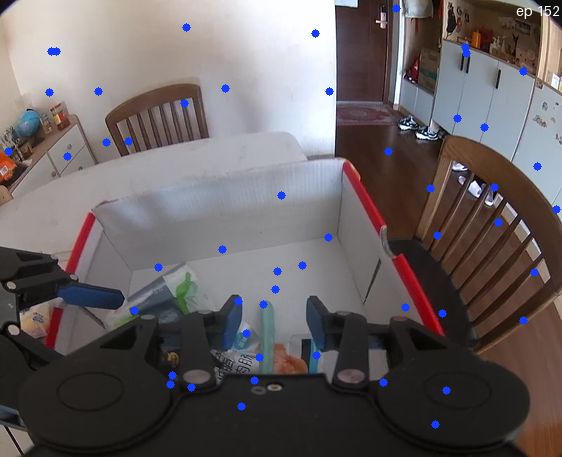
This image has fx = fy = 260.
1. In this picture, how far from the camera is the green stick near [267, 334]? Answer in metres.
0.221 meters.
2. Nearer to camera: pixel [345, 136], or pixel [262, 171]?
Pixel [262, 171].
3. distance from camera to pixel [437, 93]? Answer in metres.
1.668 meters.
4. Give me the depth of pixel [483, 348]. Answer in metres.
0.441 meters.
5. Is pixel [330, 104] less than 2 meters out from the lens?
Yes.
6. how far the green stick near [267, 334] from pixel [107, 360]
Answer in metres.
0.179 meters.
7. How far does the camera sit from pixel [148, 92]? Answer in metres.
0.883 meters.
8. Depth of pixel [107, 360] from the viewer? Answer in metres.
0.054 meters.
